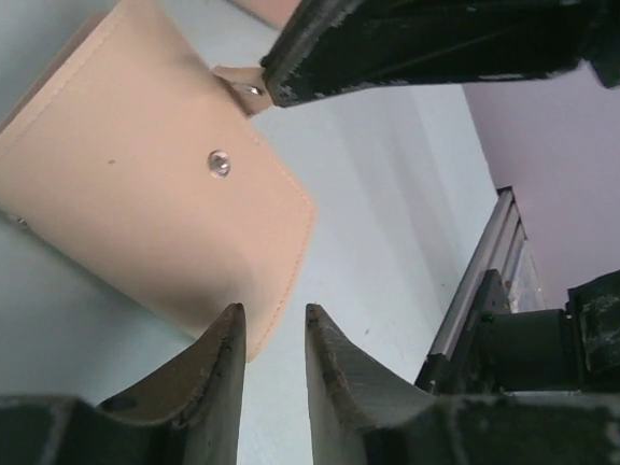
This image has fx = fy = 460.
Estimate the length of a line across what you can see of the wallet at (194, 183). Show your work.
Physical span ≈ 10.6 cm
Endpoints: (39, 80), (303, 256)
Apparent span = sqrt((303 - 39)^2 + (256 - 80)^2) = 317 px
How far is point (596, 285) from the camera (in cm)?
32.5
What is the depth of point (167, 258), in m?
0.139
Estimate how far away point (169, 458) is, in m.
0.049
